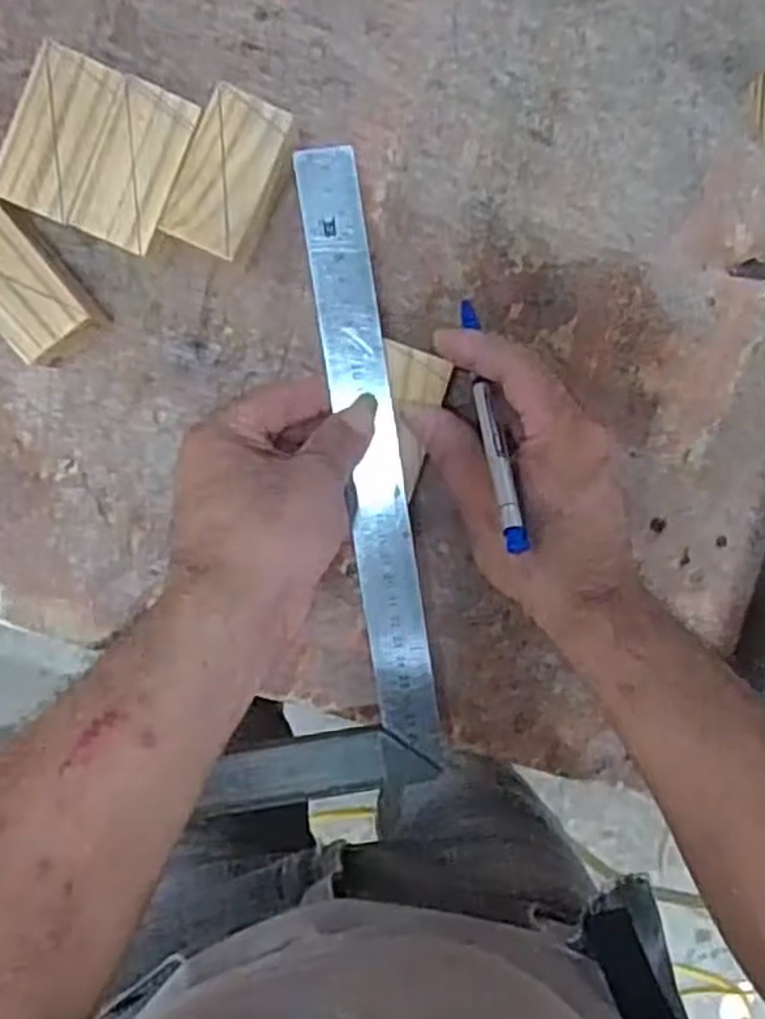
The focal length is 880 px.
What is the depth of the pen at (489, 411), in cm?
39.1
